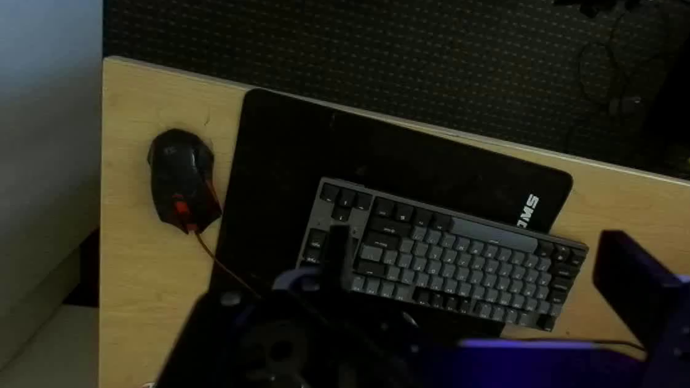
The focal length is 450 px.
Query: Please tell me how long the mouse at 183,180 is. Spell it out.
Result: Twelve centimetres
